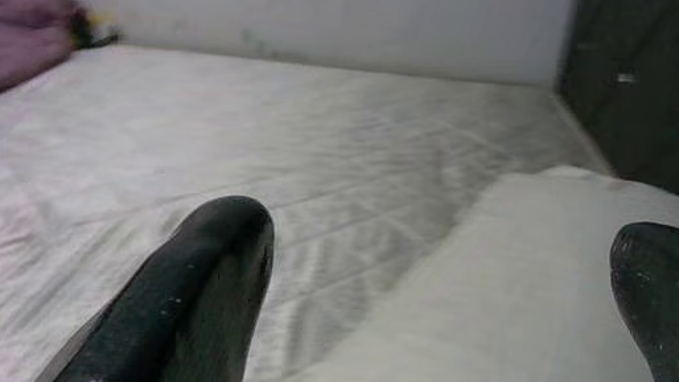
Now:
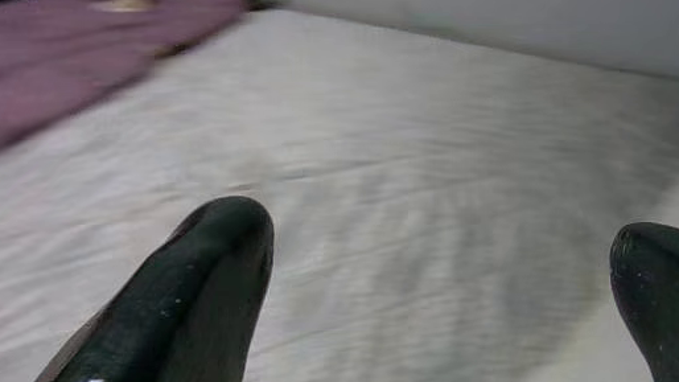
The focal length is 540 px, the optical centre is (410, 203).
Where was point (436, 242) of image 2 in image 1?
hidden
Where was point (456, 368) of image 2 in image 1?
out of view
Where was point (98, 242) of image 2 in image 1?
out of view
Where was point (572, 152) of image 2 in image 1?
[404, 165]
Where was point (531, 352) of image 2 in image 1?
hidden
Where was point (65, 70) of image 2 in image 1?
out of view
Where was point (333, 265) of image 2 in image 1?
hidden
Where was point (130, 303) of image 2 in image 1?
on the gripper
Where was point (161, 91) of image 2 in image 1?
out of view
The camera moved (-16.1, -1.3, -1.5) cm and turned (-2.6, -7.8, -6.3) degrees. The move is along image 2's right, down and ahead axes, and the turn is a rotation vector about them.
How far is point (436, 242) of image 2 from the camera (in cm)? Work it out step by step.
Match in image 1: hidden, so can't triangulate
Depth: about 69.9 cm
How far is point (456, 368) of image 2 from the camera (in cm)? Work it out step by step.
Match in image 1: out of view, so can't triangulate
Depth: about 53.3 cm
